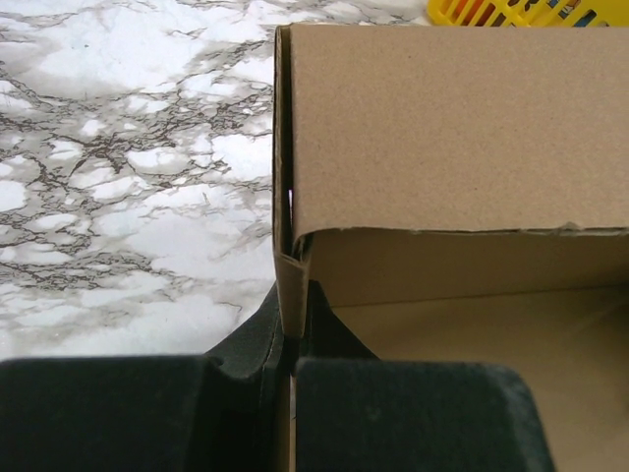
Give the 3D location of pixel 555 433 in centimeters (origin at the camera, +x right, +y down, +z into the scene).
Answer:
(14.4, 11.6, 23.0)

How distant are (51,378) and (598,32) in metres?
0.13

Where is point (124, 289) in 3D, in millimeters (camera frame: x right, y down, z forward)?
(-114, 29, 227)

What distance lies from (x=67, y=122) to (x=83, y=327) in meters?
0.14

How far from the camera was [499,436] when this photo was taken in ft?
0.10

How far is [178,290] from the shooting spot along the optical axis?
237 mm

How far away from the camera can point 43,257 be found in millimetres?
219

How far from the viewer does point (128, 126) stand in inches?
10.57

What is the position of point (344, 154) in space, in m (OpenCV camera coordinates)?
(0.005, -0.017, 0.076)

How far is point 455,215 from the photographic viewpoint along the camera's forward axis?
2.83 inches

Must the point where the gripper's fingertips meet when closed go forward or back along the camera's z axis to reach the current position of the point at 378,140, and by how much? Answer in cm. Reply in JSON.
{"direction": "back", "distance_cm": 7.2}

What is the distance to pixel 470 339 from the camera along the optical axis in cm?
23.7

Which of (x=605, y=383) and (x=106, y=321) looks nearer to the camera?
(x=106, y=321)

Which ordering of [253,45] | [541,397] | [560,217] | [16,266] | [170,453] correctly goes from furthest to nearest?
[253,45]
[541,397]
[16,266]
[560,217]
[170,453]

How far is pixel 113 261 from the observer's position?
23.1 centimetres

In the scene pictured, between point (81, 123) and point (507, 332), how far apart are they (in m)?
0.31

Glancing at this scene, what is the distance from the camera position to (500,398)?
31 mm

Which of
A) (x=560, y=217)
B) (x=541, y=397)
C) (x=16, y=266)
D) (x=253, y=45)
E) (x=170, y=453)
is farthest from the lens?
(x=253, y=45)

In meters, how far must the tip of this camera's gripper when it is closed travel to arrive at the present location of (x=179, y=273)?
0.12

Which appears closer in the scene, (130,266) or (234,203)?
(130,266)

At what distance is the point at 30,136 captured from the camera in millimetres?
244

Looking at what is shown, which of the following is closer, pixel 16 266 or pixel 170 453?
pixel 170 453

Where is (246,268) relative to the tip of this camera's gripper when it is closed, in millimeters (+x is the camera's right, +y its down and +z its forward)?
(-41, 0, 108)

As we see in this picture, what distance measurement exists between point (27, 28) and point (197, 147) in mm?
147

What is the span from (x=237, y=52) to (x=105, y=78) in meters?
0.11

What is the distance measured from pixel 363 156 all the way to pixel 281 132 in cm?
2.3

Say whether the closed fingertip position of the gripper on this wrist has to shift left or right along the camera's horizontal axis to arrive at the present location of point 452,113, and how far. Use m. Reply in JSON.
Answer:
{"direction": "right", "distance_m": 0.035}
